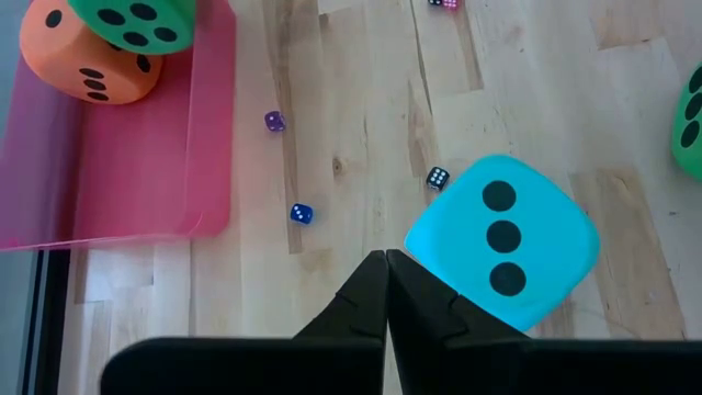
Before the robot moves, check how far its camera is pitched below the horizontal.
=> 71 deg
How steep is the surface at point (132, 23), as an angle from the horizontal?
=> 80 deg
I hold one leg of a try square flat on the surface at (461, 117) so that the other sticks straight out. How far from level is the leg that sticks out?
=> 90 deg
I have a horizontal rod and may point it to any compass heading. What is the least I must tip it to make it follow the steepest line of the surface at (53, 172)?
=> 77 deg
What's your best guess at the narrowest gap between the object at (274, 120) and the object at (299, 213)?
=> 72 millimeters
